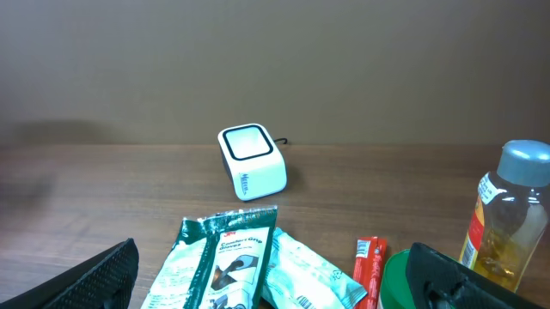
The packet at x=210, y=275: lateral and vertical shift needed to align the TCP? Left 6.4 centimeters, down 16.2 centimeters
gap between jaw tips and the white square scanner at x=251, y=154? 36.3 centimeters
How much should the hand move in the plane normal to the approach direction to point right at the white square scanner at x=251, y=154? Left 3.6 centimeters, down 11.8 centimeters
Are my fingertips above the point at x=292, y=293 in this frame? Yes
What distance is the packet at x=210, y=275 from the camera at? 28.6 centimeters
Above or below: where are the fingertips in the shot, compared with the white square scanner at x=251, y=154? Below
